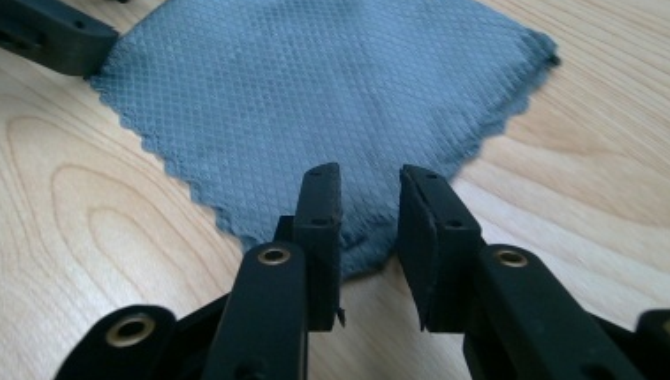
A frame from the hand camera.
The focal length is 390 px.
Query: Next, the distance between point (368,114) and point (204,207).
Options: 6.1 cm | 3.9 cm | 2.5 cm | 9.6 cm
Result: 6.1 cm
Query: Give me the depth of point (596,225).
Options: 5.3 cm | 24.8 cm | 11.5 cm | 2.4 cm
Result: 11.5 cm
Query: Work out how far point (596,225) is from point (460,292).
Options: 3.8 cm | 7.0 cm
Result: 7.0 cm
